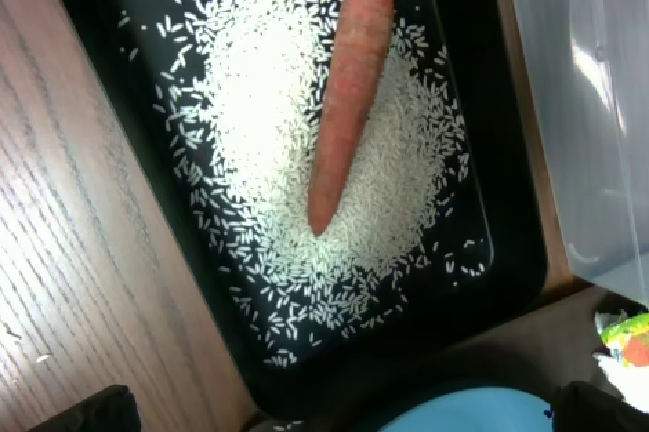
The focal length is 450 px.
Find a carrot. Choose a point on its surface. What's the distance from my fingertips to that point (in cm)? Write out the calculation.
Where the fingertips would meet: pixel (338, 408), depth ≈ 9.5 cm
Carrot: pixel (362, 39), depth ≈ 21.5 cm
Forward = object depth - fingertip depth = 21.5 - 9.5 = 12.0 cm
Right of the fingertips ≈ 1.0 cm
Down from the fingertips ≈ -13.5 cm
Straight-line distance = sqrt(forward^2 + right^2 + down^2) = sqrt(12.0^2 + 1.0^2 + (-13.5)^2) = 18.1 cm
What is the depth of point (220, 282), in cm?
25.0
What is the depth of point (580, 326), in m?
0.34
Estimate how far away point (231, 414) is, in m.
0.27
